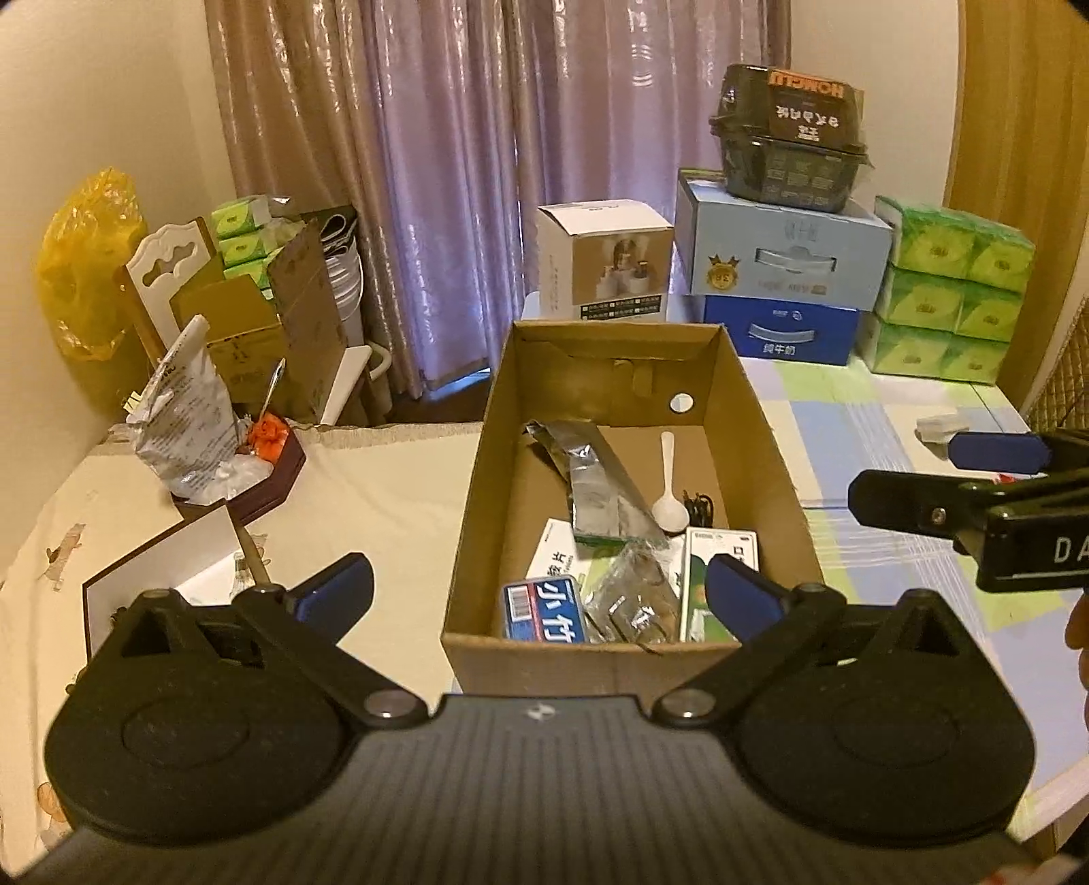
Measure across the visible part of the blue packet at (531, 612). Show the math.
Actual span ≈ 5.2 cm
Edges: (502, 614), (580, 609)
Apparent span = √((580 − 502)² + (614 − 609)²) = 78 px
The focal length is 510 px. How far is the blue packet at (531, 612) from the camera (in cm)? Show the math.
Depth = focal length × actual span ÷ apparent span = 510 × 5.2 ÷ 78 = 34.0 cm
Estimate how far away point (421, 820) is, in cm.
4.0
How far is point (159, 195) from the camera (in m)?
1.155
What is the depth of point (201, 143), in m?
1.281
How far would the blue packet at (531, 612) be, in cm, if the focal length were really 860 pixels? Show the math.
Depth = focal length × actual span ÷ apparent span = 860 × 5.2 ÷ 78 = 57.3 cm
